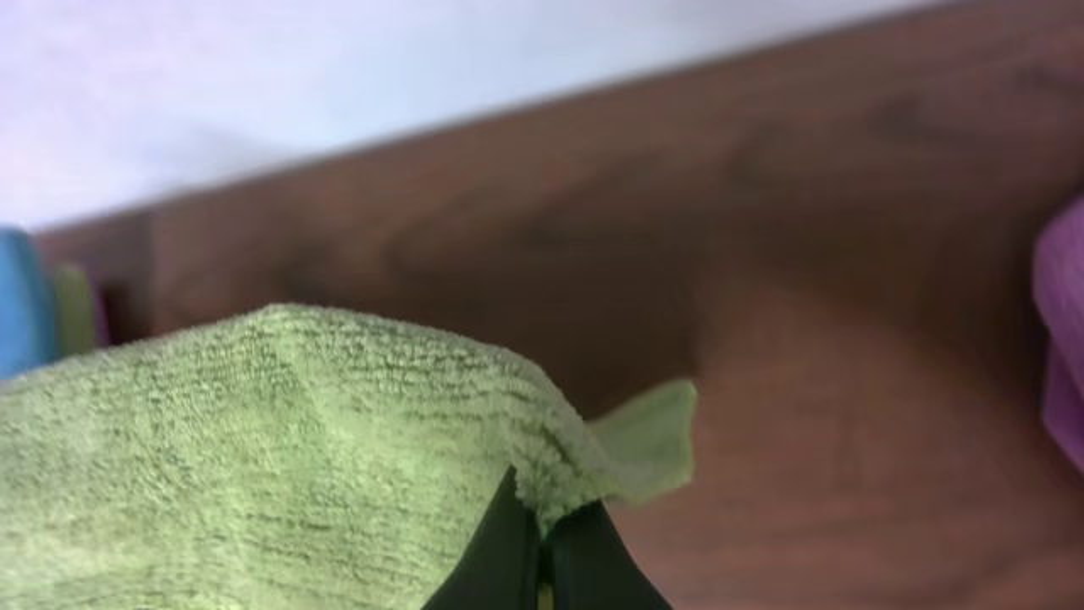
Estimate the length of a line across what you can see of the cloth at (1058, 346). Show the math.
Actual size ≈ 10.8 cm
Edge pixels: (1058, 217), (1058, 441)
Size in the image = 441 - 217 = 224 px
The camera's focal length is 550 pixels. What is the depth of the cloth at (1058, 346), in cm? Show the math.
Depth = focal length * actual size / size in the image = 550 * 10.8 / 224 = 26.5 cm
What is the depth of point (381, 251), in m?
0.402
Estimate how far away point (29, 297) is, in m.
0.376
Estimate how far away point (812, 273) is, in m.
0.310
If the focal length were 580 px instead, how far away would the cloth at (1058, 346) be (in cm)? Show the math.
Depth = focal length * actual size / size in the image = 580 * 10.8 / 224 = 28.0 cm
